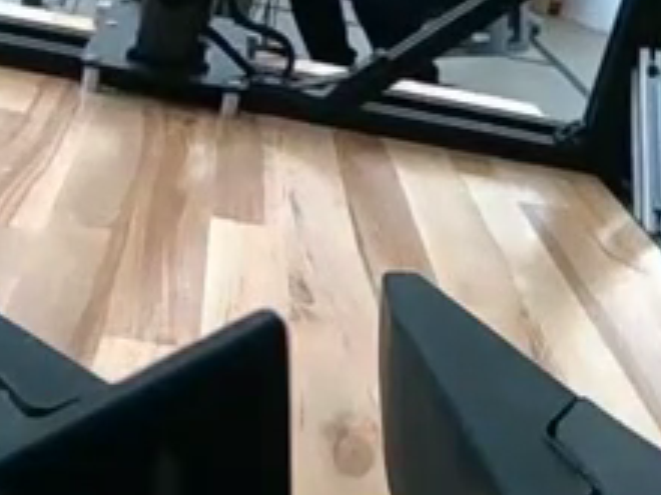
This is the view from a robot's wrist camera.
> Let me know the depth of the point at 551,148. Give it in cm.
About 82.5 cm from the camera.
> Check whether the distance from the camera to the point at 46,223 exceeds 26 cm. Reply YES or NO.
YES
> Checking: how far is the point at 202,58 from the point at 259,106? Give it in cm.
Close to 6.0 cm.
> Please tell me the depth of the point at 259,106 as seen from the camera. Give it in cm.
It's roughly 78.1 cm from the lens.
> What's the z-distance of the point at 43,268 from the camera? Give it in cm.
Roughly 49.6 cm from the viewpoint.
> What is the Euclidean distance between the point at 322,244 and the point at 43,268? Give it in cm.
Approximately 17.3 cm.
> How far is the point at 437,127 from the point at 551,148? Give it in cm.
Somewhere around 10.2 cm.
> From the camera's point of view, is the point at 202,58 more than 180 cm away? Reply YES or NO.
NO
